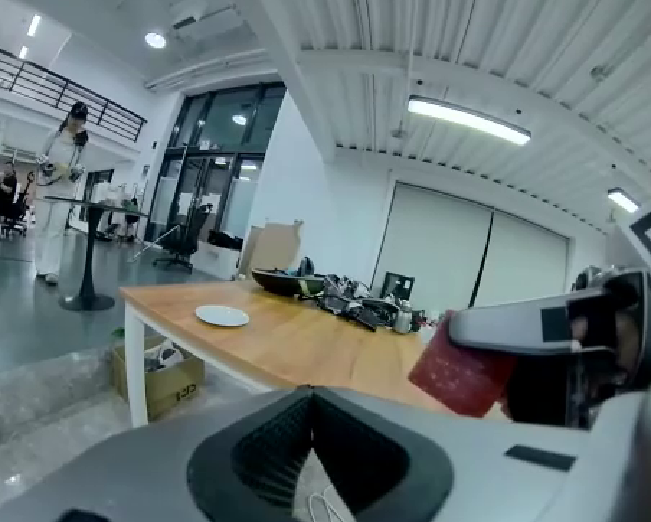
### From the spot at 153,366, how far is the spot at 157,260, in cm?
282.7 cm

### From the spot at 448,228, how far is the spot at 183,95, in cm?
731.9 cm

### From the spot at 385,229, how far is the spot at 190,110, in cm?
598.4 cm

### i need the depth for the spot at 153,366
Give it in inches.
38.8 in

